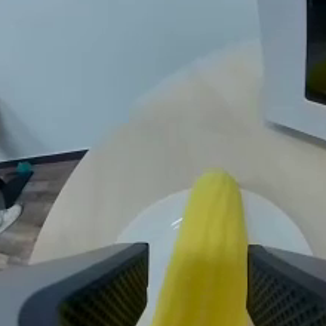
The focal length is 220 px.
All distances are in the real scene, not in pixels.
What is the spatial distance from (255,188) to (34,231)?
1489mm

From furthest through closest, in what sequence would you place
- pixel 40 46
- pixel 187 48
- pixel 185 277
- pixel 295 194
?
pixel 40 46
pixel 187 48
pixel 295 194
pixel 185 277

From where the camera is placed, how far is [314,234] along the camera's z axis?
0.147 metres

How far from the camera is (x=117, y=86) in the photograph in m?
1.189

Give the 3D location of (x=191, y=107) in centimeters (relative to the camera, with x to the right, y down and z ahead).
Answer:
(4.2, -8.3, 32.3)

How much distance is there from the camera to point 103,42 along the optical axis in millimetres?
1011

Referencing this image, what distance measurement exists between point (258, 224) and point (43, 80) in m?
1.441

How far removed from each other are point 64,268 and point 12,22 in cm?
144.9

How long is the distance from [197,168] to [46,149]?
1.748 metres

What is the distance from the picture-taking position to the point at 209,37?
899mm

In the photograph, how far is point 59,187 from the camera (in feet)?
5.008

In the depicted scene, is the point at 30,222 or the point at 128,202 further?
the point at 30,222

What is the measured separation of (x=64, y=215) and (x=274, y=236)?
0.216m

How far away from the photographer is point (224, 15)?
812 mm

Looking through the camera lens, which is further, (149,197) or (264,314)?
(149,197)

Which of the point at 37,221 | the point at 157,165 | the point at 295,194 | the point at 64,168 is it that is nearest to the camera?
the point at 295,194

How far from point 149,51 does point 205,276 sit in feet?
3.533

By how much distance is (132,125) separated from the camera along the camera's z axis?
1.112 ft

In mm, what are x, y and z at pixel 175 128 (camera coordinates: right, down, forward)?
(16, -47, 298)

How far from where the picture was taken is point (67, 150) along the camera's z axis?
65.66 inches

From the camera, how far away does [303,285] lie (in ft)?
0.188

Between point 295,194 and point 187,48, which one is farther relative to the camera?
point 187,48

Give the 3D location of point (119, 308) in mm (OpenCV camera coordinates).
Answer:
(-19, 58, 83)
